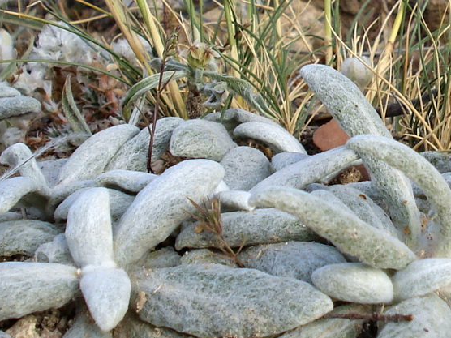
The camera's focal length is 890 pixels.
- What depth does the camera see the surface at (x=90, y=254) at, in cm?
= 18.7
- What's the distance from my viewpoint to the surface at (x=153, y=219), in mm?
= 190
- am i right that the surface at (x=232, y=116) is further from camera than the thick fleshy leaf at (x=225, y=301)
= Yep.
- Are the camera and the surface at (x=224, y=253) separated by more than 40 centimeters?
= Nope.
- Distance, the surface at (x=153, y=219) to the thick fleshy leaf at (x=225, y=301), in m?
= 0.026
